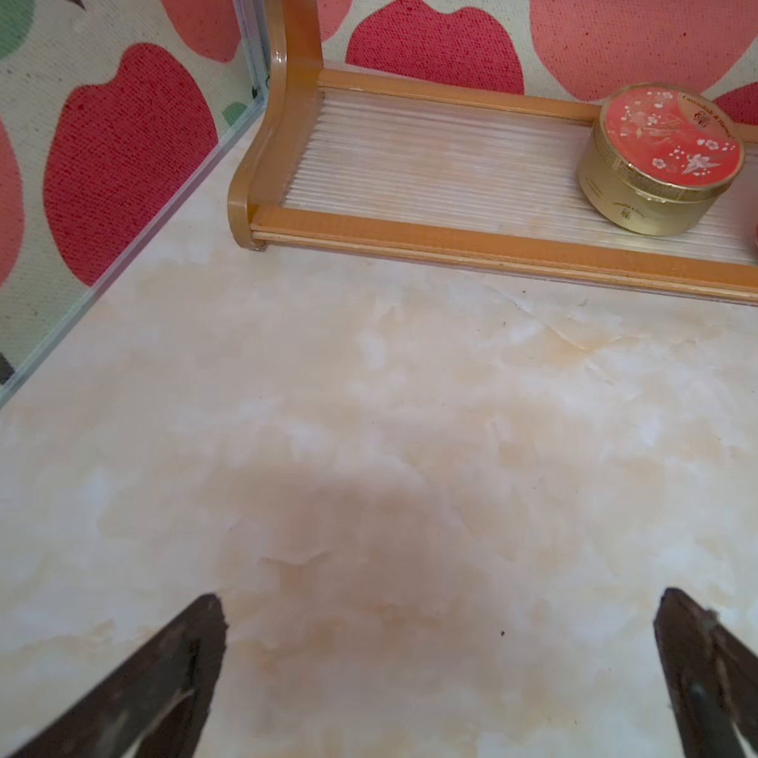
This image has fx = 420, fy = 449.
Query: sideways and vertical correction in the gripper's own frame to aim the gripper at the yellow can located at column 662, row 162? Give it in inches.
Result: 5.7 to the right; 3.1 up
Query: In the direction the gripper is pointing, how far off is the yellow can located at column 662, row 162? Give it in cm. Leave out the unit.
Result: 23.2
